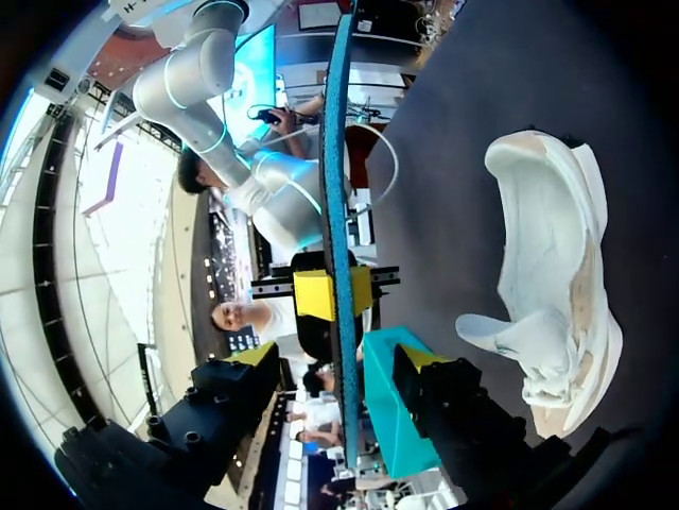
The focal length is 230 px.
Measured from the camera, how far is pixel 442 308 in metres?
0.434

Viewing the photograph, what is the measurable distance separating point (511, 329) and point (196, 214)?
654.8 centimetres

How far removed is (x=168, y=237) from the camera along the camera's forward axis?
13.951 feet

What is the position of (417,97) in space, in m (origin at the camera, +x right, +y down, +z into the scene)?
(0.179, -0.365, 0.382)

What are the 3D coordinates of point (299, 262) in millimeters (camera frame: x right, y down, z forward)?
(-35, 3, 205)

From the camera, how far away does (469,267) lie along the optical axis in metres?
0.333

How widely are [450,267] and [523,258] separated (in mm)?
272

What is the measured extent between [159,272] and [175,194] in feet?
6.408

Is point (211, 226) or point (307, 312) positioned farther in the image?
point (211, 226)

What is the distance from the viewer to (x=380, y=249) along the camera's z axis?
89.4 centimetres

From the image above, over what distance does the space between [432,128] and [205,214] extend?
21.722 feet

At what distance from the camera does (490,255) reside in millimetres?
275

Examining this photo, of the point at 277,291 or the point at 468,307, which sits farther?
the point at 468,307

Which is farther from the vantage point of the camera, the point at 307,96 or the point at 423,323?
the point at 307,96

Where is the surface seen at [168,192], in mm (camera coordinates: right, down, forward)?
(-4168, -1659, 4194)

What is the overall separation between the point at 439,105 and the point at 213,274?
22.738 ft

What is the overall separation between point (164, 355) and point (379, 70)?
6.658 metres

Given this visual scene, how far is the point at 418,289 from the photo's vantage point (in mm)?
558

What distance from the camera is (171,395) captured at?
3.526 m

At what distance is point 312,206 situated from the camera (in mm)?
344

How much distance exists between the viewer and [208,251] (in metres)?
5.783

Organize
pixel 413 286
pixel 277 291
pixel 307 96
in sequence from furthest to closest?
pixel 307 96 > pixel 413 286 > pixel 277 291

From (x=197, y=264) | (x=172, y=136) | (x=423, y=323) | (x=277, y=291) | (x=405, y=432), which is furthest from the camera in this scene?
(x=197, y=264)
